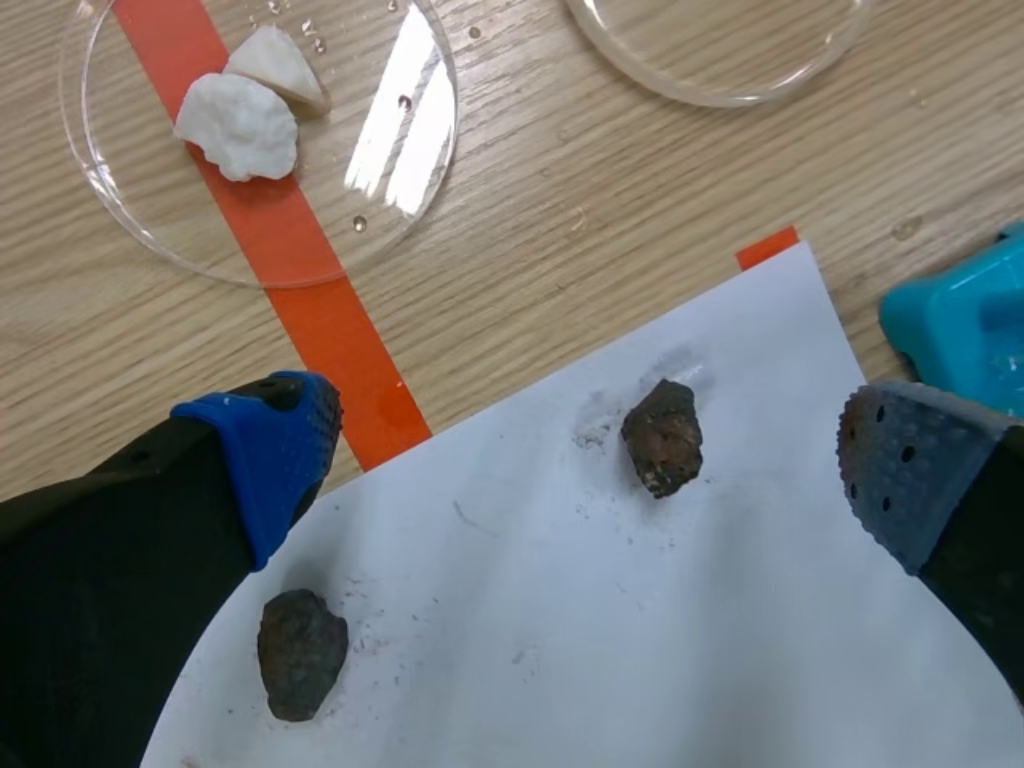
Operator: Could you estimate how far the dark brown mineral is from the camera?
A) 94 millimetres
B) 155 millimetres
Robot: B)
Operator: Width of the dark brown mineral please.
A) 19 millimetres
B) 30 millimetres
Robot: A)
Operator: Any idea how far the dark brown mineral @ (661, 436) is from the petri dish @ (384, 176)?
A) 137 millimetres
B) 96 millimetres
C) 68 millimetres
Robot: B)
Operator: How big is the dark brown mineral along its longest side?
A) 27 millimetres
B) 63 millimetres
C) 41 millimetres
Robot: A)
